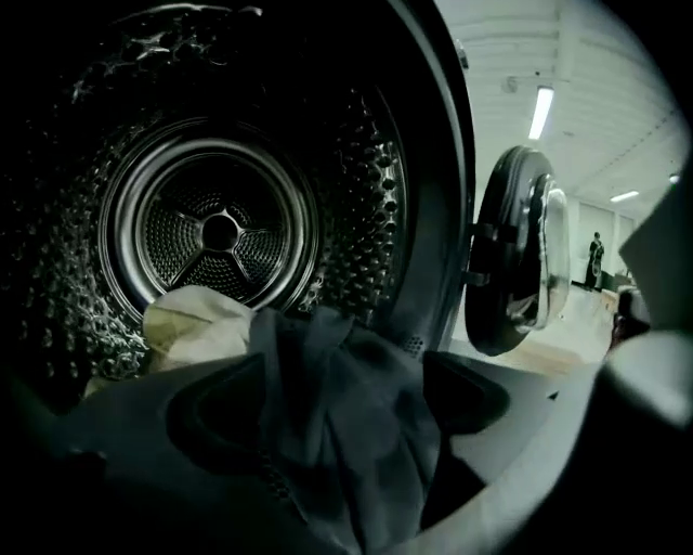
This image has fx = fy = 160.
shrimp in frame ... no
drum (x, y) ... (218, 229)
